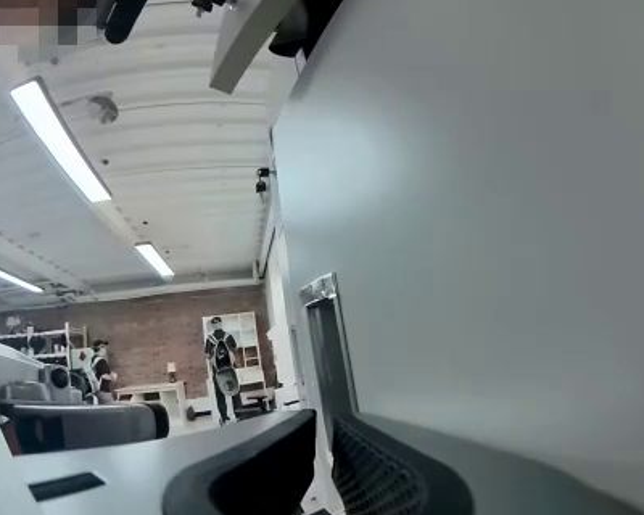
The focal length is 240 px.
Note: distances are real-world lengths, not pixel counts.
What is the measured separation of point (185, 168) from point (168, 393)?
3767mm

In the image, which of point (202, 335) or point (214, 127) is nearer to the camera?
point (214, 127)

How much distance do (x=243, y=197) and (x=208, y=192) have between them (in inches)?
16.65

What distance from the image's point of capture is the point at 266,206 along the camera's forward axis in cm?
317.9

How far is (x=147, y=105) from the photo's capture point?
4.765 feet

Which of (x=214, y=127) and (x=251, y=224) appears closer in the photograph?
(x=214, y=127)

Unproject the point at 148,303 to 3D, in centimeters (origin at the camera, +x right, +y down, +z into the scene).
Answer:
(-340.9, 81.6, 414.2)

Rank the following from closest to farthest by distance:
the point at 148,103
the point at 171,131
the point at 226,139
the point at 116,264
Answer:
the point at 148,103
the point at 171,131
the point at 226,139
the point at 116,264

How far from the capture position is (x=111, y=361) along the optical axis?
11.502 feet

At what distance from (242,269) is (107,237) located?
99.03 inches

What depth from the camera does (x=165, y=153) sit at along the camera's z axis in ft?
6.365

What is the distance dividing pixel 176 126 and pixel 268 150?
0.854 m

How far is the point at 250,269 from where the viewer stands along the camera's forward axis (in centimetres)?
480.2

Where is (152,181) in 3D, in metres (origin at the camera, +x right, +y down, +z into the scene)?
(-1.731, -0.823, 2.197)

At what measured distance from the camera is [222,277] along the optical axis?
453.6 centimetres

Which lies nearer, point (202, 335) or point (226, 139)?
point (226, 139)

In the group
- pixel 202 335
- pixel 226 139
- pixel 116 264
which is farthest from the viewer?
pixel 202 335

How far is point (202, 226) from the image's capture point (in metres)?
3.227

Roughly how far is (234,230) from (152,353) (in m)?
2.889

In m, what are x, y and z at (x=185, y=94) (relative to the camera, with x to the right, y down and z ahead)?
(-0.975, -1.205, 1.495)

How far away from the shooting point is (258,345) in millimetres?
4217

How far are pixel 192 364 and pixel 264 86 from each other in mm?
4457

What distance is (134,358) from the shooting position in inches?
145.11
